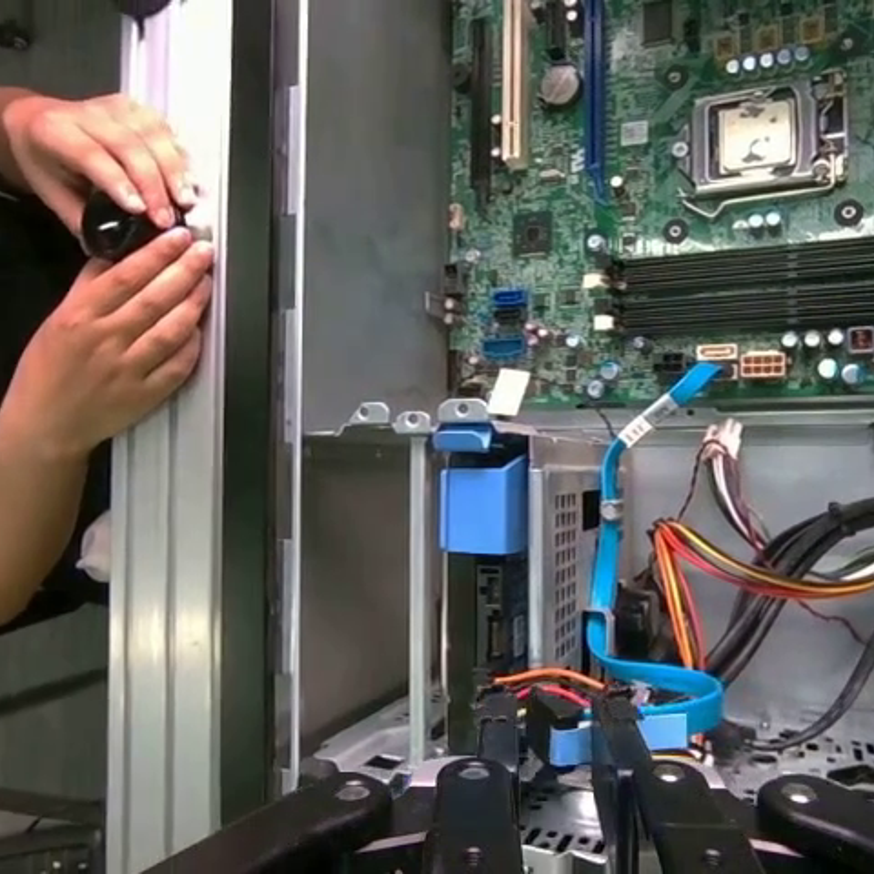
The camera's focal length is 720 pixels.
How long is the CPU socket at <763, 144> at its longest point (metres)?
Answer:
It's 0.073 metres long.
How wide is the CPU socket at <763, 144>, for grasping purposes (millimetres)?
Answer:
Looks like 50 millimetres.
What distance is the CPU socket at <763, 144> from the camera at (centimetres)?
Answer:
Estimated at 32.6 centimetres.
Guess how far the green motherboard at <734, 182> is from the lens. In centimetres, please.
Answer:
I'd estimate 33.0 centimetres.
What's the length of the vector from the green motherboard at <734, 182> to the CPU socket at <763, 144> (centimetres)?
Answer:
Best guess: 2.1 centimetres.
